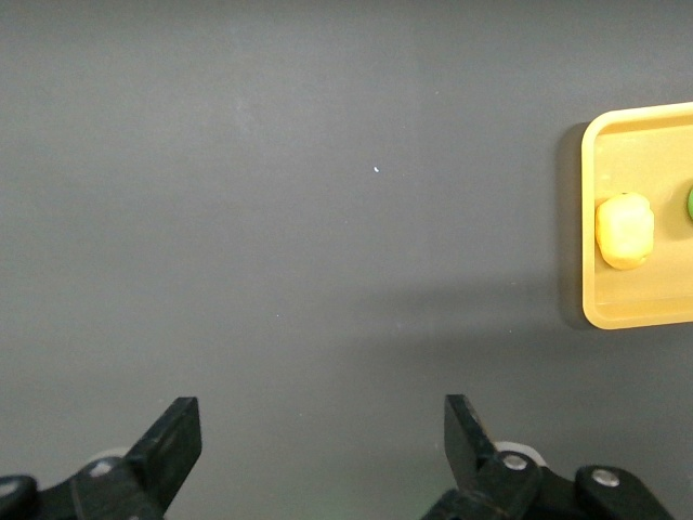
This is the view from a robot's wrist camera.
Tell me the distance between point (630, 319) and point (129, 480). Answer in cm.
Close to 58.7 cm.
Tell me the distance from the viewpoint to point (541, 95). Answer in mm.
About 494 mm from the camera.
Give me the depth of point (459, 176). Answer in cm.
Around 51.1 cm.
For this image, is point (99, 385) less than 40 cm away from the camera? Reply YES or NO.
NO.
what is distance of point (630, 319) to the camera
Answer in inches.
Looks like 20.6 in.
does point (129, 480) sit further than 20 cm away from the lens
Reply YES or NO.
NO.
